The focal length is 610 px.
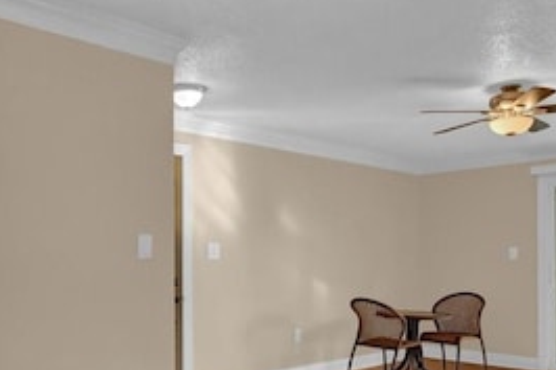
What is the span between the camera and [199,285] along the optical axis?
5064 mm

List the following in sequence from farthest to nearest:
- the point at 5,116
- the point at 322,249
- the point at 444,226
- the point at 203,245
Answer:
the point at 444,226
the point at 322,249
the point at 203,245
the point at 5,116

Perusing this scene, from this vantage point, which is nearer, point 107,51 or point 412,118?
point 107,51

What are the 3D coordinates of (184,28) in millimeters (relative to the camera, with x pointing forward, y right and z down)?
(3325, -507, -809)

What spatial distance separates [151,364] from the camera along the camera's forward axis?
126 inches

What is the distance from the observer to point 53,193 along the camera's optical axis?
2.88 metres

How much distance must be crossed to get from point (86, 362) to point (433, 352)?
5.62 m

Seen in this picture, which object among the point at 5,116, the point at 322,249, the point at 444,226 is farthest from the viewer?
the point at 444,226

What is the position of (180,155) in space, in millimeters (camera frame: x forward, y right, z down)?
(5045, -817, -223)

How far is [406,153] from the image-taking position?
722 cm

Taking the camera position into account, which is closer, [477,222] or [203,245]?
[203,245]

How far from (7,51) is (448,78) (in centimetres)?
282

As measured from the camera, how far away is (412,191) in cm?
783

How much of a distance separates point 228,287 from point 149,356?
2139 millimetres

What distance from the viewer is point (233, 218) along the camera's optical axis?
5.43m

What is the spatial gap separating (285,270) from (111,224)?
3013 mm

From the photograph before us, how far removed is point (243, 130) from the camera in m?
5.59

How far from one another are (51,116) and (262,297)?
318 cm

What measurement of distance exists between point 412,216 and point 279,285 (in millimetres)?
2600

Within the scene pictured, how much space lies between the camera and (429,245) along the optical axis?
7.80 m

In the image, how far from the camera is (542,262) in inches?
267

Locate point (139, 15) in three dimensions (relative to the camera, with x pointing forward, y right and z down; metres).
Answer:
(3.14, -0.71, -0.83)

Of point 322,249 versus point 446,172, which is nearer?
point 322,249
